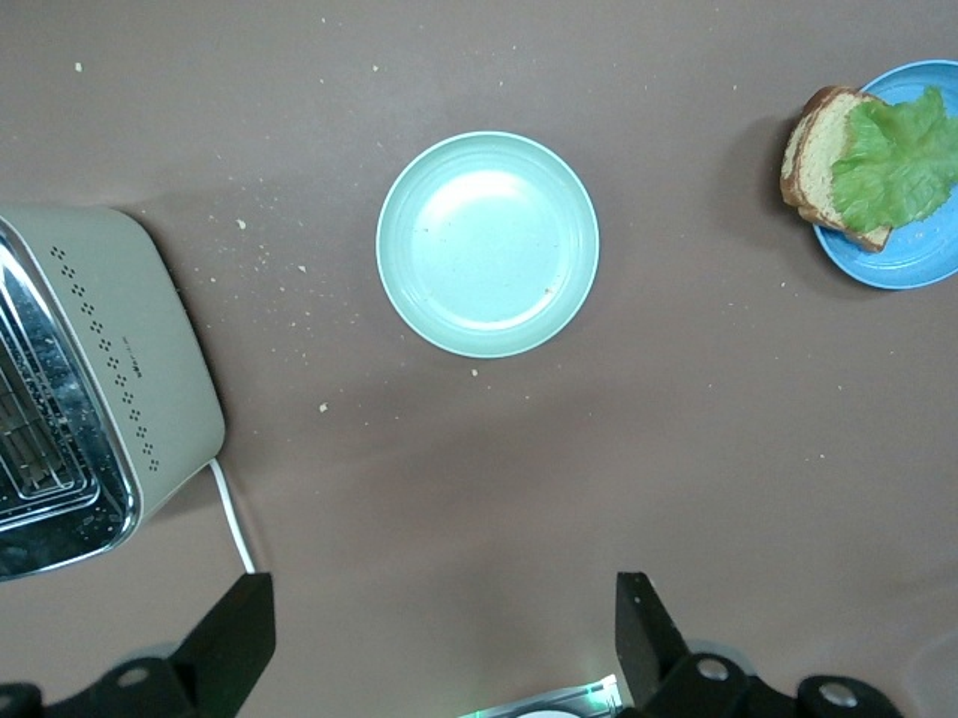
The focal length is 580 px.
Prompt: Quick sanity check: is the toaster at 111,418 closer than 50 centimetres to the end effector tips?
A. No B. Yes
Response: B.

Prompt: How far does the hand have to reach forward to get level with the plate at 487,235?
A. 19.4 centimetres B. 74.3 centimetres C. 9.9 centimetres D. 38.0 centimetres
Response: D.

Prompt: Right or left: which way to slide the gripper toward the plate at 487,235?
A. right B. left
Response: A.

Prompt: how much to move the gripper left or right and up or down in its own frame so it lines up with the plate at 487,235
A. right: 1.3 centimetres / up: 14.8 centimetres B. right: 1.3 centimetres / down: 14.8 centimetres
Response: A.

